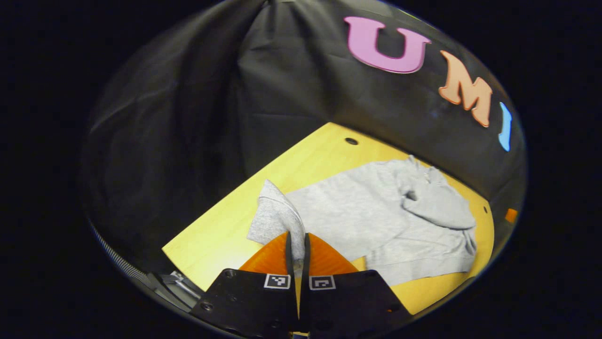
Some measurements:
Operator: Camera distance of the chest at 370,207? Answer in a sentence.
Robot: The chest at 370,207 sits 26.9 centimeters from the camera.
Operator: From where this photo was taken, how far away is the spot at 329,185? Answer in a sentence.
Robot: The spot at 329,185 appears at a camera distance of 31.0 centimeters.
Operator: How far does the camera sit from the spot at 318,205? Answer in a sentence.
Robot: From the viewpoint of this photo, the spot at 318,205 is 26.6 centimeters away.
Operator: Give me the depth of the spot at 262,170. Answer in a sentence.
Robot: From where the picture was taken, the spot at 262,170 is about 33.2 centimeters away.
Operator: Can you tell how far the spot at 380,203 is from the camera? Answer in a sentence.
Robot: The distance between the lens and the spot at 380,203 is 27.7 centimeters.
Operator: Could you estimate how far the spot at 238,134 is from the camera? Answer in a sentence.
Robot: The spot at 238,134 is at a depth of 64.0 centimeters.
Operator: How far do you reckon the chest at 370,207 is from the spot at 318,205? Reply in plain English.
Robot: Straight-line distance, the chest at 370,207 to the spot at 318,205: 10.6 centimeters.
